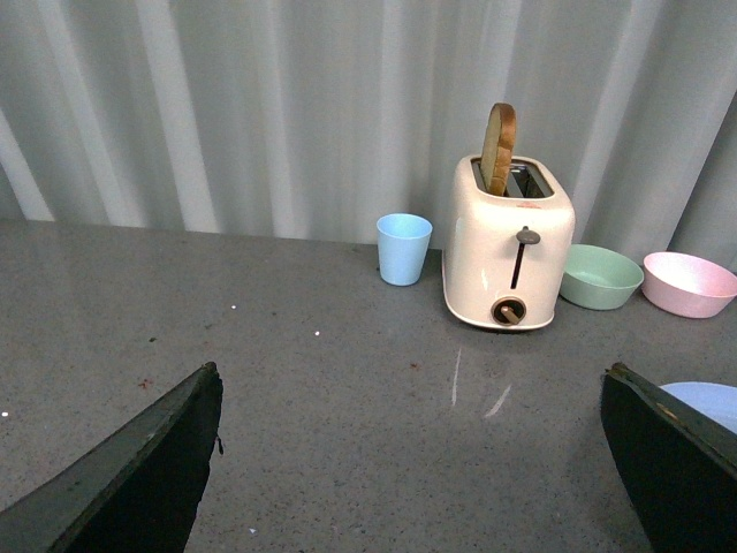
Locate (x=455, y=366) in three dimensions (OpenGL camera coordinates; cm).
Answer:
(9.9, -9.5, -51.9)

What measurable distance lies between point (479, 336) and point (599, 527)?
0.811 feet

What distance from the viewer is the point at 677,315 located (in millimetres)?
621

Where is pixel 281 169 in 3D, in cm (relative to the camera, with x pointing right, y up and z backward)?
(-13.4, 17.5, -71.2)

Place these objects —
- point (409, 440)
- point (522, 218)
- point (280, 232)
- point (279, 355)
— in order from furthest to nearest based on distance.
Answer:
1. point (280, 232)
2. point (279, 355)
3. point (522, 218)
4. point (409, 440)

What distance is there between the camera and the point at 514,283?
522 mm

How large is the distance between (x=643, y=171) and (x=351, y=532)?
63.5cm

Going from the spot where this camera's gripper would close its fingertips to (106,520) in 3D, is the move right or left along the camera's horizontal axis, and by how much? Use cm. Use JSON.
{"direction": "left", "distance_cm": 4.4}

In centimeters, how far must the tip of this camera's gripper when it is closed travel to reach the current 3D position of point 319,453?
34.4

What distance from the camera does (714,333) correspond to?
1.930ft

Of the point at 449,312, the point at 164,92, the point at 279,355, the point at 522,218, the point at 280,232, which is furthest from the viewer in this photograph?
the point at 280,232

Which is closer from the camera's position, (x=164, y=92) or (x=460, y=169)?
(x=460, y=169)

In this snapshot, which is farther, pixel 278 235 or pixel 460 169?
pixel 278 235

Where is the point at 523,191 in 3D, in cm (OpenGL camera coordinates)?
(20.6, 12.1, -60.8)

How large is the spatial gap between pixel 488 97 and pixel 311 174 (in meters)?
0.29

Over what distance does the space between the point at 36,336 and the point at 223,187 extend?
0.35 m

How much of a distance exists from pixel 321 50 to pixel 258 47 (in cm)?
8.7

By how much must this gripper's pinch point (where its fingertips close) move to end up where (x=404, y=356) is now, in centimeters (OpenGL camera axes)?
(3.4, -6.3, -43.1)

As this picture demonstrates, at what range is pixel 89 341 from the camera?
0.54 m

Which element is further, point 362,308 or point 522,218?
point 362,308

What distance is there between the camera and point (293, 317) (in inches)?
23.36

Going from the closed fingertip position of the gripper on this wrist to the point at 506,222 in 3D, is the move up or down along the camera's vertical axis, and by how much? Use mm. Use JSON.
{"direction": "up", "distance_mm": 86}

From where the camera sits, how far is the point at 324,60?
64.7 centimetres

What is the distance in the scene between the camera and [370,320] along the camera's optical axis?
590mm

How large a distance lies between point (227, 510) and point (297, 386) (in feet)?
0.48

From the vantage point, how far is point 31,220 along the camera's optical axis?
832mm

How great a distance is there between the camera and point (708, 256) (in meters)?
0.69
